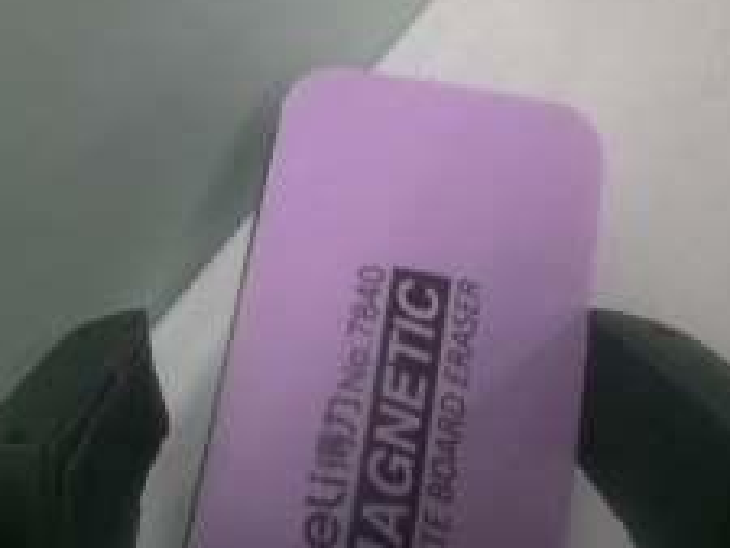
(1) Give the depth of pixel x=115, y=355 relative to the camera. I need it in millimetres. No need to be exact.
Solution: 81
(2) Give the depth of pixel x=264, y=342 relative to the camera. I need it in millimetres. No need to be exact.
Solution: 100
(3) Give the depth of pixel x=267, y=121 relative to the camera. I need it in millimetres. No need to be exact.
Solution: 130
(4) Give the depth of pixel x=82, y=228 relative to the camera. I need it in millimetres. No need to be exact.
Solution: 105
(5) Give the depth of pixel x=699, y=426 relative to the camera. I need it in millimetres. No need to be exact.
Solution: 74
(6) Give the depth of pixel x=608, y=118 relative to the camera. I need it in millimetres. No need to be exact.
Solution: 149
